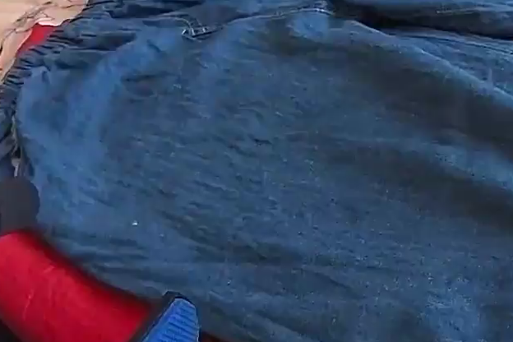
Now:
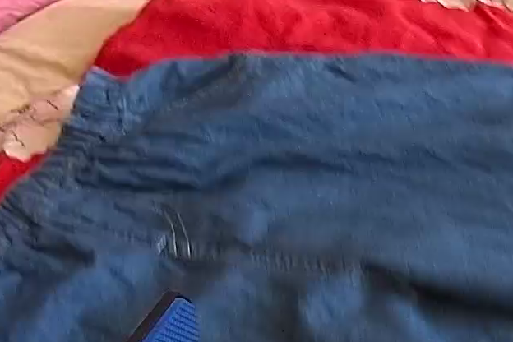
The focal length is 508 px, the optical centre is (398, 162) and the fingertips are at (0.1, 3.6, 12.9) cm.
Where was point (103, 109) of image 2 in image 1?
out of view
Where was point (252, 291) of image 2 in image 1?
[254, 29]
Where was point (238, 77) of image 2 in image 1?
out of view
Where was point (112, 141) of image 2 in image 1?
out of view
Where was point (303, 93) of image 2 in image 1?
out of view
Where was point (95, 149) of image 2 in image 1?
out of view
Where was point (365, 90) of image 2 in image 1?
out of view
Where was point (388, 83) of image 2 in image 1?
out of view
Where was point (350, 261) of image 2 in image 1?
[319, 1]
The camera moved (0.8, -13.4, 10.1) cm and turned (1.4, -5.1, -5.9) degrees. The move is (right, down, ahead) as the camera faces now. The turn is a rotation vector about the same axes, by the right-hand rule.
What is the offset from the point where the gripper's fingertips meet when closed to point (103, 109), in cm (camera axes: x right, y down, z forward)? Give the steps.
Match in image 1: out of view, so can't triangulate
Depth by eye ≈ 28.5 cm
Right of the camera ≈ -18.9 cm
Down from the camera ≈ -3.4 cm
From the fingertips = (right, down, depth) - fingertips = (-18.9, -3.4, 28.5) - (0.1, 3.6, 12.9) = (-19.0, -7.0, 15.6) cm
Between the fingers? no
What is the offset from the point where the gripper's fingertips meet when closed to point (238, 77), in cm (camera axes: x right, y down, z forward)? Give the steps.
Match in image 1: out of view, so can't triangulate
Depth by eye ≈ 30.3 cm
Right of the camera ≈ -10.0 cm
Down from the camera ≈ -5.3 cm
From the fingertips = (right, down, depth) - fingertips = (-10.0, -5.3, 30.3) - (0.1, 3.6, 12.9) = (-10.1, -8.9, 17.4) cm
Between the fingers? no
